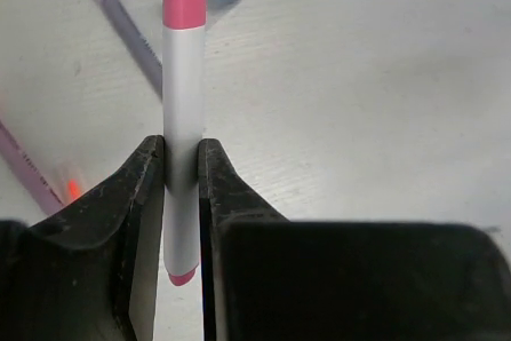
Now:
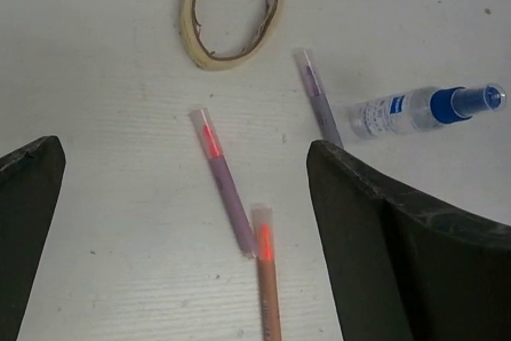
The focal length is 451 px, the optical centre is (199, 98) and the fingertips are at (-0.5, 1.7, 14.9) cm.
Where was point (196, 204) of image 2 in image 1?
out of view
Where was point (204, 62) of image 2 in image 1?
out of view
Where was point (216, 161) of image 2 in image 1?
out of view
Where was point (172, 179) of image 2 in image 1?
out of view
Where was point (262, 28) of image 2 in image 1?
out of view
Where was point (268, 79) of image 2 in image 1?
out of view
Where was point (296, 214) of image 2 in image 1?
[110, 158]
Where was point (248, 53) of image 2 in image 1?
out of view
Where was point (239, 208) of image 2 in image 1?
[30, 171]
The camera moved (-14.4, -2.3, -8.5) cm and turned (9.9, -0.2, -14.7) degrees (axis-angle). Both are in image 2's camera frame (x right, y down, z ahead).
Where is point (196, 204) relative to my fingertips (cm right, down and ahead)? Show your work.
Same point in image 1: out of view, so can't triangulate
Depth ~ 34.2 cm
Right of the camera = (x - centre x) * depth / focal length = (196 - 199) * 34.2 / 451 = -0.2 cm
Down from the camera = (y - centre y) * depth / focal length = (204 - 98) * 34.2 / 451 = 8.0 cm
From the fingertips = (right, down, depth) - fingertips = (-0.2, 8.0, 34.2) - (-0.5, 1.7, 14.9) = (0.3, 6.3, 19.3) cm
Is that point where the fingertips would close? no
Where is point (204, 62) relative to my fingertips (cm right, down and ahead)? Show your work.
Same point in image 1: out of view, so can't triangulate
Depth ~ 34.9 cm
Right of the camera = (x - centre x) * depth / focal length = (204 - 199) * 34.9 / 451 = 0.4 cm
Down from the camera = (y - centre y) * depth / focal length = (62 - 98) * 34.9 / 451 = -2.8 cm
From the fingertips = (right, down, depth) - fingertips = (0.4, -2.8, 34.9) - (-0.5, 1.7, 14.9) = (0.9, -4.5, 20.0) cm
Is that point where the fingertips would close? no
